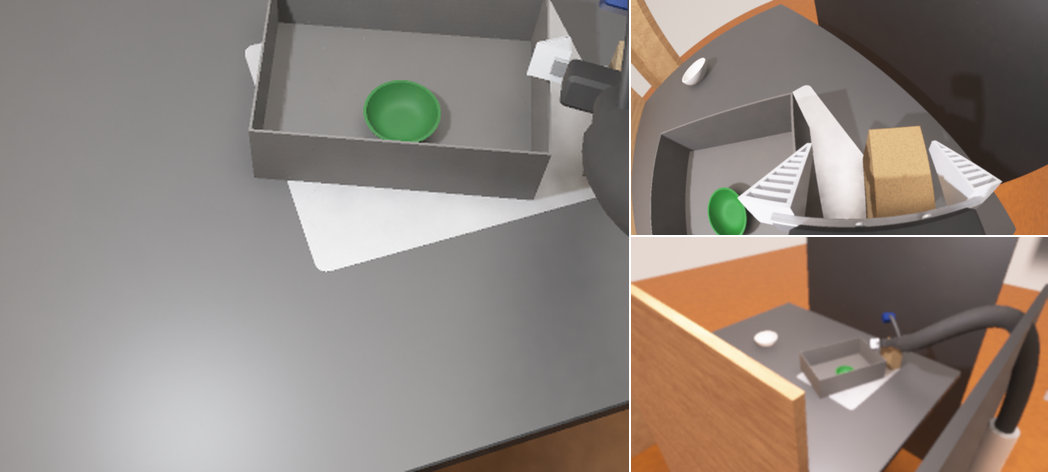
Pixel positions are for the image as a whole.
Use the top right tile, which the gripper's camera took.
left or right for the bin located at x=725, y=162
left
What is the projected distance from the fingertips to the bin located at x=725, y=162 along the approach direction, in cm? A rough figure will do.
~4 cm
